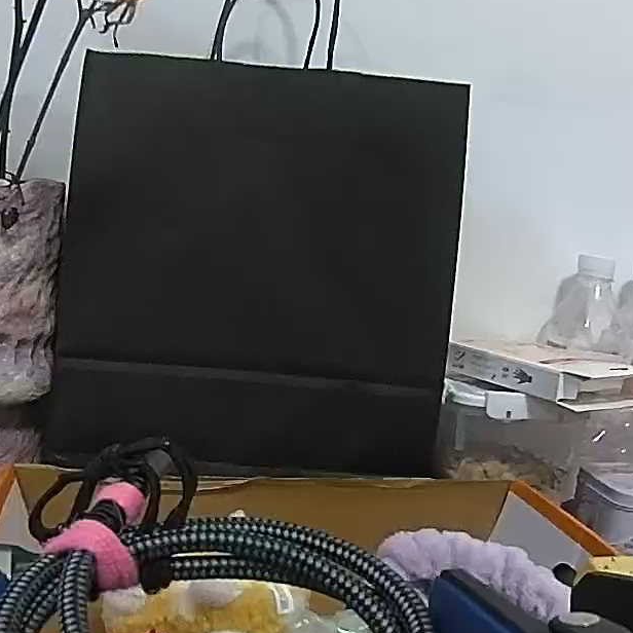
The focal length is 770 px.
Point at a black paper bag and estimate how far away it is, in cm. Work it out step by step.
Location: (264, 228)
Endpoints: (61, 250), (452, 288)
Size in pixels = √((452 - 61)² + (288 - 250)²) = 393 px
Real size ≈ 25.2 cm
Distance = focal length × real size / size in pixels = 770 × 25.2 / 393 = 49.4 cm
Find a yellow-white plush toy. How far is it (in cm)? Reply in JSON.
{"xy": [207, 618], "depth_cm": 33.3}
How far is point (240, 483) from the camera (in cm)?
46.3
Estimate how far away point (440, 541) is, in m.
0.316
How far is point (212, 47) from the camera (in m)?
0.545
